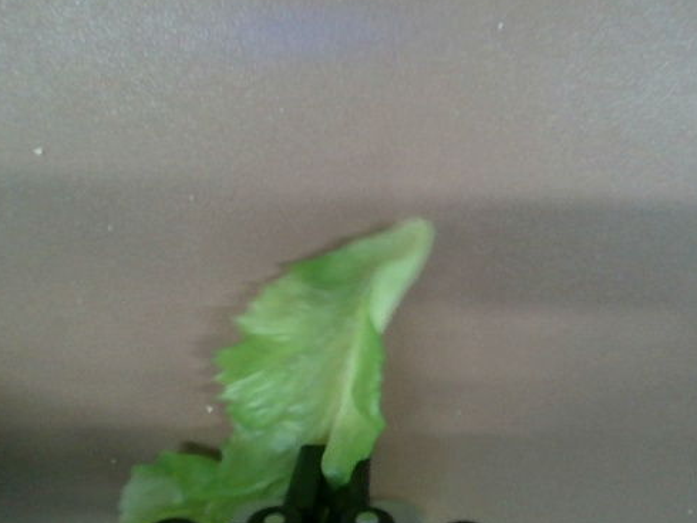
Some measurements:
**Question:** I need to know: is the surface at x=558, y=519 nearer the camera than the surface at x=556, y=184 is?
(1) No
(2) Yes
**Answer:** (1) No

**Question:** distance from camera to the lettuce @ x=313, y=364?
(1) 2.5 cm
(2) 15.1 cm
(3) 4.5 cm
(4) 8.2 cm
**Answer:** (2) 15.1 cm

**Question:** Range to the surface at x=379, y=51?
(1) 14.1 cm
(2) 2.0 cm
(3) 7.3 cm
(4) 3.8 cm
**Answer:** (1) 14.1 cm

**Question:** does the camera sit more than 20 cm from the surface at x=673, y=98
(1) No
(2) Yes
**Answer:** (1) No

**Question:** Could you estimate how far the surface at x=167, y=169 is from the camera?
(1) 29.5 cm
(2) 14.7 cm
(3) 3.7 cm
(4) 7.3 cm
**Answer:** (2) 14.7 cm

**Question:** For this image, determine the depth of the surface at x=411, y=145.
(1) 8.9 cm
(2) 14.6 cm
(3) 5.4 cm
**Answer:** (2) 14.6 cm

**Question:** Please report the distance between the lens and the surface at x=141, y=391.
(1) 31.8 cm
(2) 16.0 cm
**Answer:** (2) 16.0 cm

